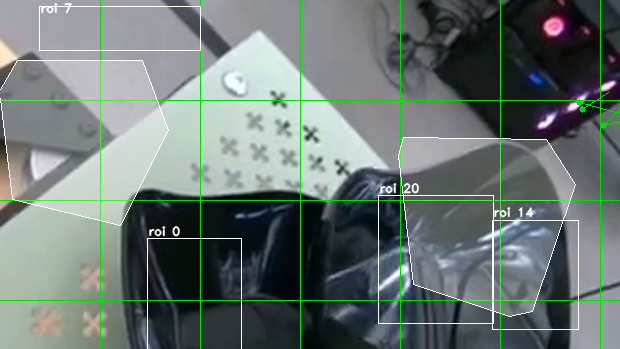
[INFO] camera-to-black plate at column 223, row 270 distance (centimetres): 13.9
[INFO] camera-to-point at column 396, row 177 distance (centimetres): 15.2
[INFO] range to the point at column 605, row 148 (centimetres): 276.5
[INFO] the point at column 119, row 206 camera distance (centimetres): 15.9
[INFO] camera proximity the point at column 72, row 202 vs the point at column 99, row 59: point at column 72, row 202
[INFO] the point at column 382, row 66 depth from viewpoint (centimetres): 211.7
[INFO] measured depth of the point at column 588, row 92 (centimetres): 217.8
